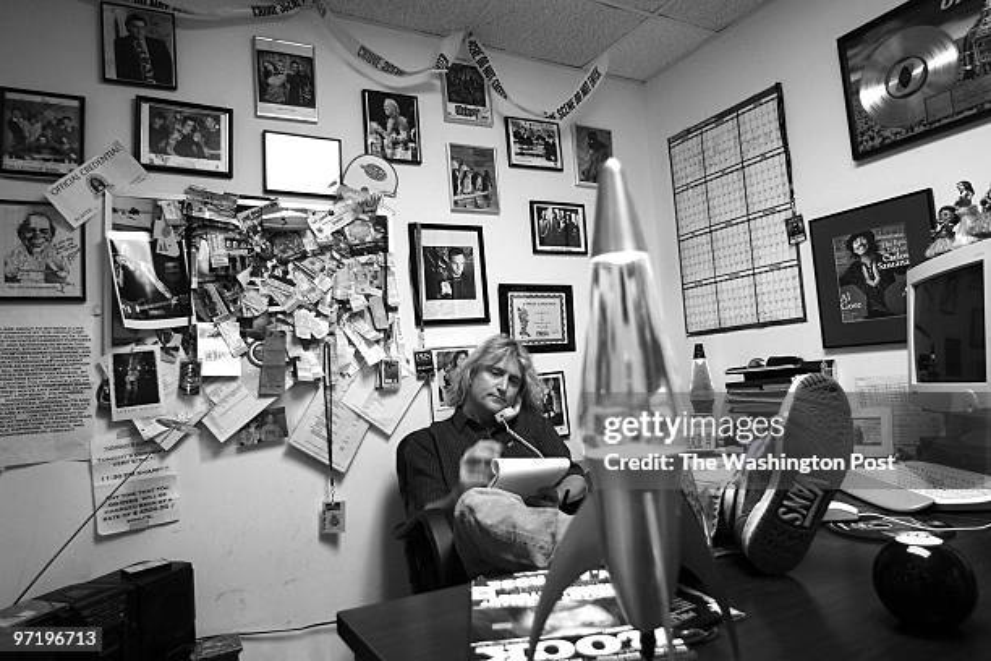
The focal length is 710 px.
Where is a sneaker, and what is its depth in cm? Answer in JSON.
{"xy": [794, 491], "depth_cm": 100.7}
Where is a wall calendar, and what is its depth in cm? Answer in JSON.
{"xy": [735, 219], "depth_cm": 272.6}
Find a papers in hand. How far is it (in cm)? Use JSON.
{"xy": [528, 473], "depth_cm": 176.3}
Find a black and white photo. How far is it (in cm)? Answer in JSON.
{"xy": [449, 274], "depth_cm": 257.1}
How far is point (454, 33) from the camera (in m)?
2.602
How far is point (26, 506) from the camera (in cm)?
191.1
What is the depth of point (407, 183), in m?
2.527
